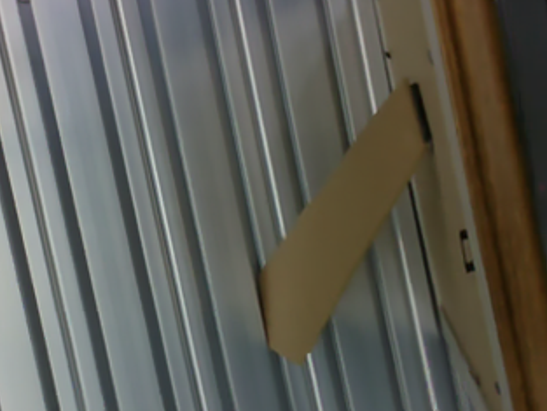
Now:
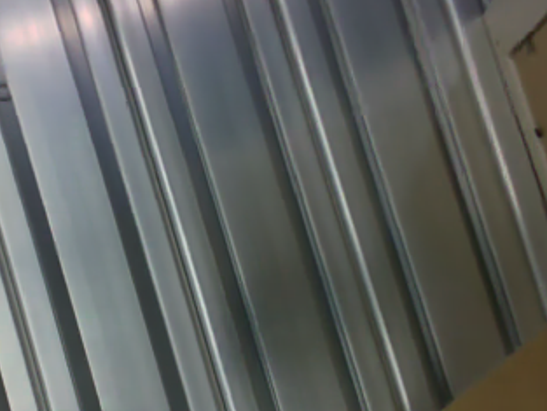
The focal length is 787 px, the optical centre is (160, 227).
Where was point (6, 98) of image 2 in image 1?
[26, 1]
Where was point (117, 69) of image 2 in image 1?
out of view
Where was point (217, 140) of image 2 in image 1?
[172, 43]
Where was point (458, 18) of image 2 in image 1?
out of view
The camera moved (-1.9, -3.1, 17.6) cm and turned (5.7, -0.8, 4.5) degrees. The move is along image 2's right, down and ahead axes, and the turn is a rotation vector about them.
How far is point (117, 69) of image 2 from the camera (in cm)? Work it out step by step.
Match in image 1: out of view, so can't triangulate
Estimated depth ≈ 37.4 cm
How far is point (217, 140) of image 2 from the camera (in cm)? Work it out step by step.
Match in image 1: (172, 43)
Lens distortion: small
With the camera's turn undone = (172, 43) rotated by (-5.7, 0.8, -4.5) degrees = (171, 123)
Shift in x = 171 - 217 = -46 px
Pixels from centre = 171 - 160 = 11 px
Depth = (focal length · move right - pixels from centre · move ahead) / shift = (787 · (-1.9) - 11 · 17.6) / (-46) = (-1495.3 - 193.6) / (-46) = -1688.9 / (-46) = 36.7 cm
